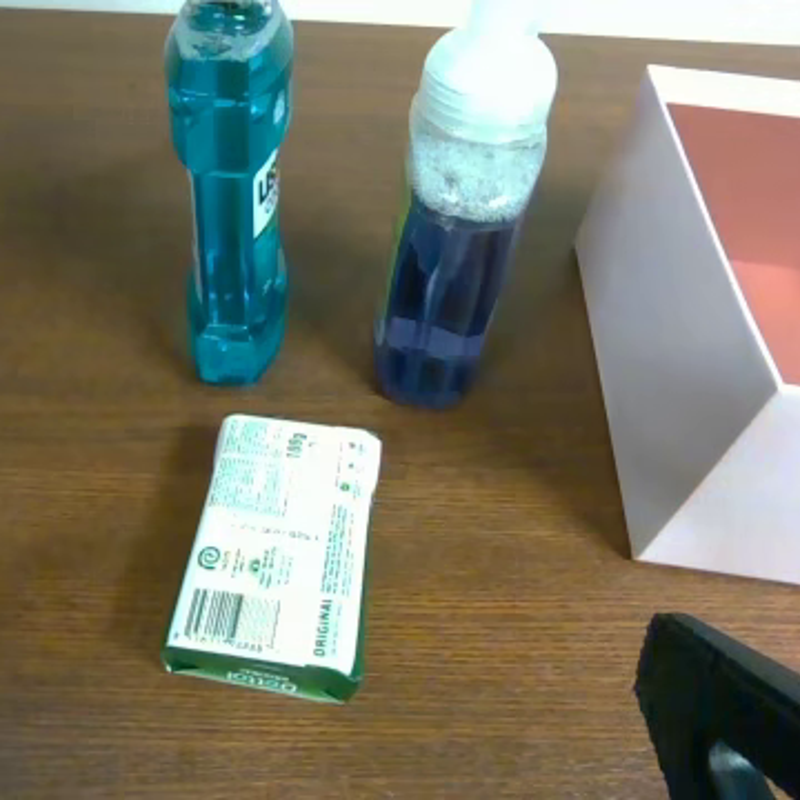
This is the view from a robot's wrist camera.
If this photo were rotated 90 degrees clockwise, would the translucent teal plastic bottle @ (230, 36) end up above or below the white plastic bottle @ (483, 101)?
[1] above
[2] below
1

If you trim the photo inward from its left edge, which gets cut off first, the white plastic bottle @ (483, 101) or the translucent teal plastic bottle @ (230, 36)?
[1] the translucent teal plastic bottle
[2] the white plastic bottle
1

